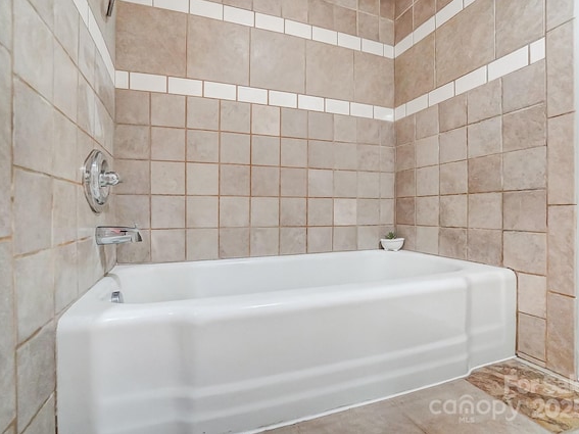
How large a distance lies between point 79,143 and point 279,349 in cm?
87

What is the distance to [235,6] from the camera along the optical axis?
5.16ft

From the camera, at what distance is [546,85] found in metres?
1.18

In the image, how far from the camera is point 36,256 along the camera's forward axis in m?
0.61

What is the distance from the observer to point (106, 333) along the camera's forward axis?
2.30ft

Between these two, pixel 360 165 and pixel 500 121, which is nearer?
pixel 500 121

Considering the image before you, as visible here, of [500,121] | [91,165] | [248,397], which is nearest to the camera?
[248,397]

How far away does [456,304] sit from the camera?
3.64 ft

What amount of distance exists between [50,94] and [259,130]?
1.04m

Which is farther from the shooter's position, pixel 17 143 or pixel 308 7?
pixel 308 7

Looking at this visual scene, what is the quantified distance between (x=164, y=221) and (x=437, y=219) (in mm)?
1472

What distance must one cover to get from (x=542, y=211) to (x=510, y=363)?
0.62 meters

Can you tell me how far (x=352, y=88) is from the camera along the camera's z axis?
6.08 ft

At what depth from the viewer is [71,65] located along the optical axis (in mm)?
837

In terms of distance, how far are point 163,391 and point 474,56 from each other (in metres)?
1.89

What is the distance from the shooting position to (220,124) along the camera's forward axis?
1.55m

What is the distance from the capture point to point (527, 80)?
4.08 feet

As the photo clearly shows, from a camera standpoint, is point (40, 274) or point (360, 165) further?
point (360, 165)

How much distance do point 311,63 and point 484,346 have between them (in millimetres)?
1661

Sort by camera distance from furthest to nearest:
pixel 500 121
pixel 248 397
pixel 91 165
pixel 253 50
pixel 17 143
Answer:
pixel 253 50
pixel 500 121
pixel 91 165
pixel 248 397
pixel 17 143

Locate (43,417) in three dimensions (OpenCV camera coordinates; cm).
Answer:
(-53, 43, 62)

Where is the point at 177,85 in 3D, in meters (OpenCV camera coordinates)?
(-0.57, -0.67, 1.47)

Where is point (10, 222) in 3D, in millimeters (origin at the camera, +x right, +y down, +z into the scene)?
(-503, 9, 519)
